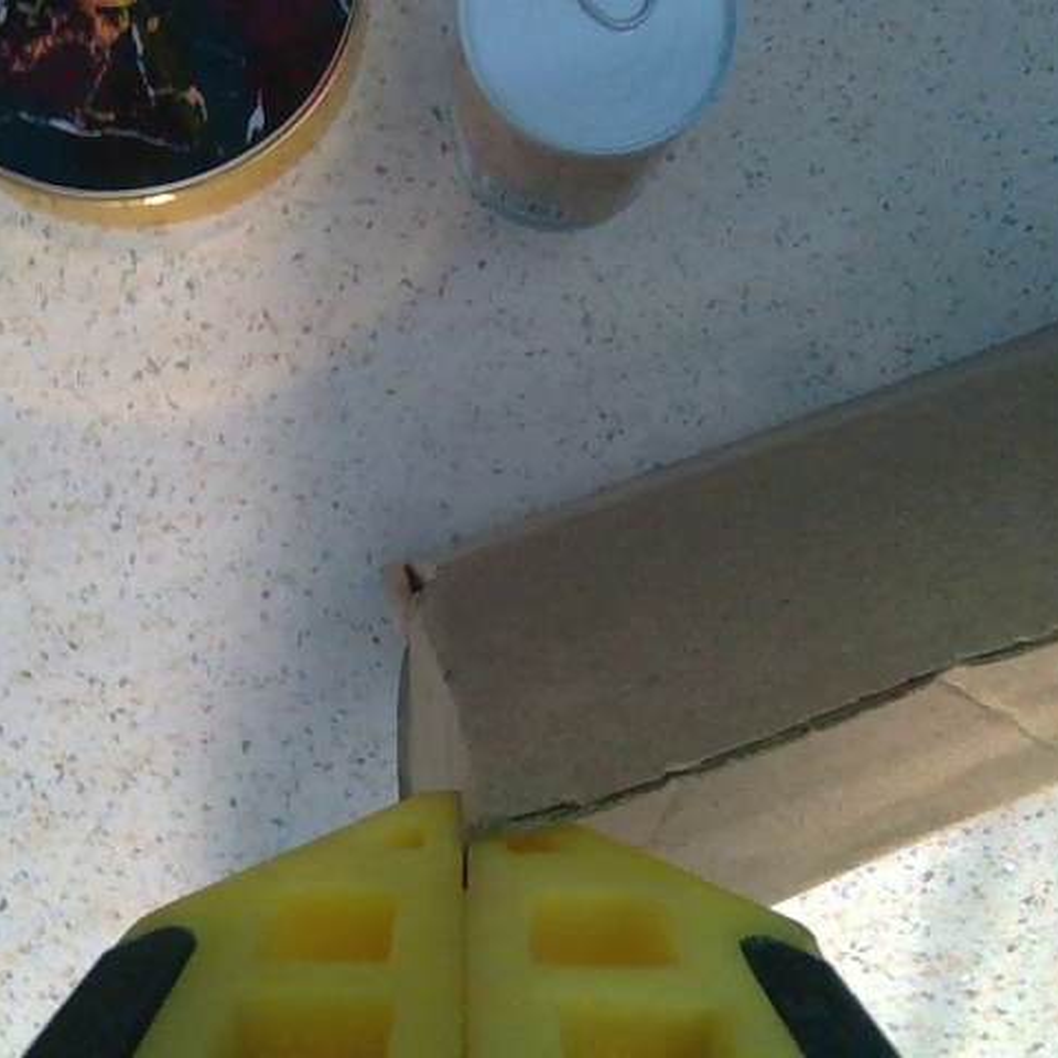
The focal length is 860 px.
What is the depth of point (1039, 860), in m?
0.296
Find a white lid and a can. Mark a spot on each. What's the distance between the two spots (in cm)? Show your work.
White lid: pixel (583, 87), depth ~ 22.4 cm
Can: pixel (113, 111), depth ~ 25.4 cm
Gap in the image plane ~ 13.6 cm
Depth gap = 25.4 - 22.4 = 3.0 cm
Total distance = sqrt(gap in the image plane**2 + depth gap**2) = sqrt(13.6**2 + 3.0**2) = 13.9 cm
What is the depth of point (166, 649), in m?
0.276
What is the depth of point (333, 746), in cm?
28.0
